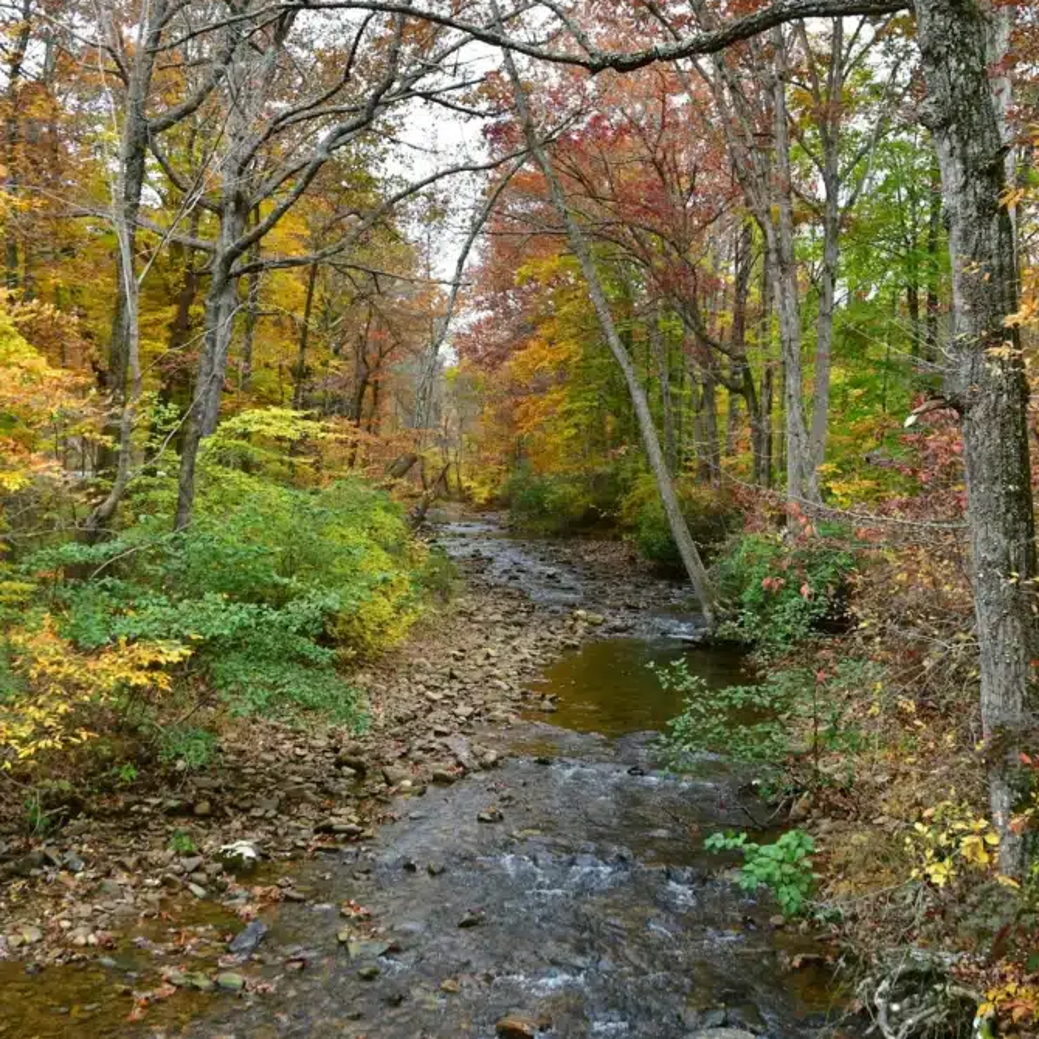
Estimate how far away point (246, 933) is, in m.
5.766
